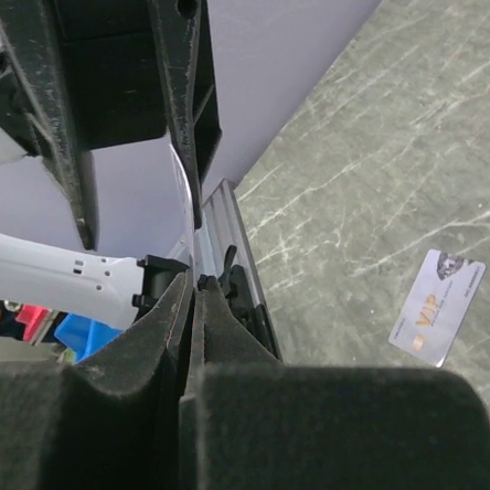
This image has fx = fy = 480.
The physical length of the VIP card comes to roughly 8.6 centimeters.
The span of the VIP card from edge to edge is 4.8 centimeters.
